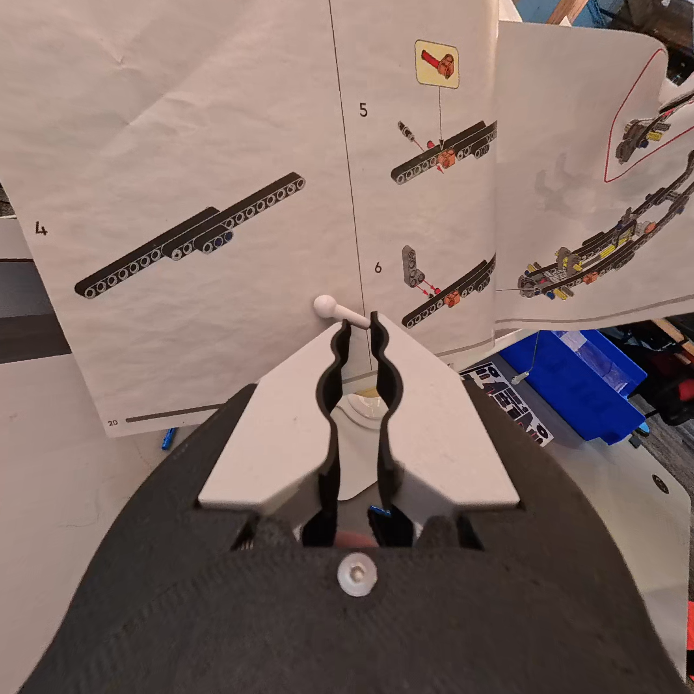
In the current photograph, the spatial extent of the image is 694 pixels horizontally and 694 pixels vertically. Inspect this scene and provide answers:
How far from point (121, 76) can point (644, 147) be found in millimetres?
259

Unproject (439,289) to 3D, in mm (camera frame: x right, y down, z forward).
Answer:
(51, -32, 172)

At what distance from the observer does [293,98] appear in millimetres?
129

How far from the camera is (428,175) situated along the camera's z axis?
0.157 m

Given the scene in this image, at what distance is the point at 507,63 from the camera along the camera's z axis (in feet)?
0.574

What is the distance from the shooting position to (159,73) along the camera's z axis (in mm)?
116

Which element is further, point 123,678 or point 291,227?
point 291,227

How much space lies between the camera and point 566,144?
18.5cm

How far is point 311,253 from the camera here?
0.467ft

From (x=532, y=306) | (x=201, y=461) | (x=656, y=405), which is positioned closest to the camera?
(x=201, y=461)

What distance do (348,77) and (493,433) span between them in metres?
0.149

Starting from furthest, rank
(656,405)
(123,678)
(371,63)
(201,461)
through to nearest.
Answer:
(656,405) > (371,63) > (201,461) > (123,678)

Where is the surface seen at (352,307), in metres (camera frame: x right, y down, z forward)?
(0.003, -0.019, 0.153)

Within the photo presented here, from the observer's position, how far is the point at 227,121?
12.4 cm

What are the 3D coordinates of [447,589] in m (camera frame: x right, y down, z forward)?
(0.015, 0.036, 0.046)

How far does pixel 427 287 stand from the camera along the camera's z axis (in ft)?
0.552

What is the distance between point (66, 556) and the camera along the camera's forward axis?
0.201m

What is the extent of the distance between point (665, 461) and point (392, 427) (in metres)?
3.195

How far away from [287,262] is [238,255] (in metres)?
0.020

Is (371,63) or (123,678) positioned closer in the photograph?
(123,678)

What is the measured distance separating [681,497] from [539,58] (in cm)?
79.9

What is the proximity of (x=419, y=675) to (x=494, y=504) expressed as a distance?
32 millimetres

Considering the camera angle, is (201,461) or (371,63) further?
(371,63)
